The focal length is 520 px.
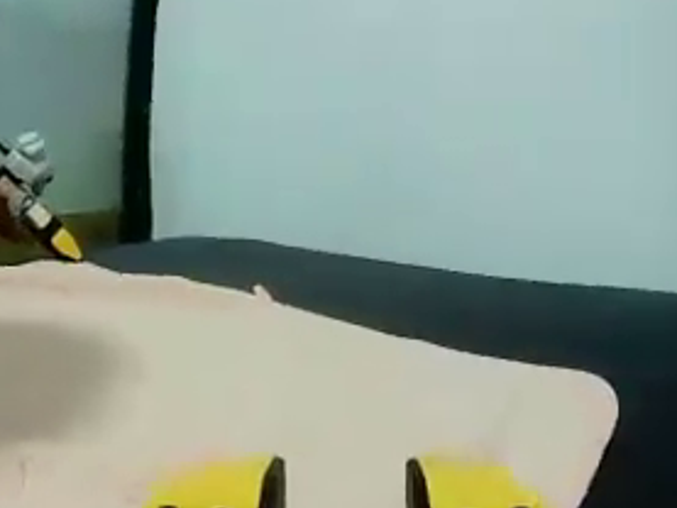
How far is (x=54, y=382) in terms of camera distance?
0.995 feet

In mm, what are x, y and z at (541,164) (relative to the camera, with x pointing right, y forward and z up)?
(271, 645, 117)

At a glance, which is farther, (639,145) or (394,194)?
(394,194)

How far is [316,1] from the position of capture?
81.5cm

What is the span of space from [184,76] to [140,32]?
0.645 feet

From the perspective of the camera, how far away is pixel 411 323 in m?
0.471

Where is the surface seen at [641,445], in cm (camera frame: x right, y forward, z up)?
(16.4, 23.4, -10.8)

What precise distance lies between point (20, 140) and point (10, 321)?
1.167 ft

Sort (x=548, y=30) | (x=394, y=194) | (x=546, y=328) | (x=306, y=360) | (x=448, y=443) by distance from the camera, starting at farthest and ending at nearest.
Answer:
(x=394, y=194) > (x=548, y=30) > (x=546, y=328) > (x=306, y=360) > (x=448, y=443)

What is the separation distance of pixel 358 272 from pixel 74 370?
431 mm

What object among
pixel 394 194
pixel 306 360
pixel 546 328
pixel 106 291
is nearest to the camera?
pixel 306 360

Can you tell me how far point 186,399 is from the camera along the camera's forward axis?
30.1 centimetres

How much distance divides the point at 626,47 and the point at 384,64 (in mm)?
367

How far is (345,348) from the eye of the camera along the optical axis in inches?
15.45

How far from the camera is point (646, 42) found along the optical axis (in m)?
0.532

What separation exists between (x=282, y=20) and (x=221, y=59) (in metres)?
0.168

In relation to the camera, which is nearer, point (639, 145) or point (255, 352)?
point (255, 352)

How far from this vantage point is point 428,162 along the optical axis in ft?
2.433

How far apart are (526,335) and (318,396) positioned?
0.692 ft

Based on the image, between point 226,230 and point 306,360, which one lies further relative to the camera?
point 226,230

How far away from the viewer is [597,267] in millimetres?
617

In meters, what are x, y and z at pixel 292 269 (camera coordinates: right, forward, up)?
(-0.064, 0.705, -0.022)

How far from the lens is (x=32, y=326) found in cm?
40.4
